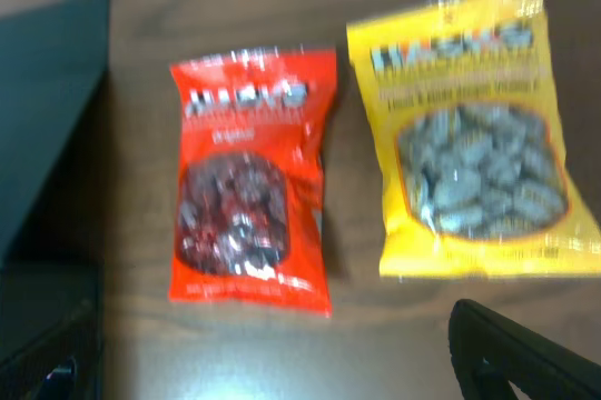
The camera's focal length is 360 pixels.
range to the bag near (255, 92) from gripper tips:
17.8 cm
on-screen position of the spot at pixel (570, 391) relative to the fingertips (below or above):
below
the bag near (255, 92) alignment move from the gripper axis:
left: 1.0 cm, then up: 3.6 cm
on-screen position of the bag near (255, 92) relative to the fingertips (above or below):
above
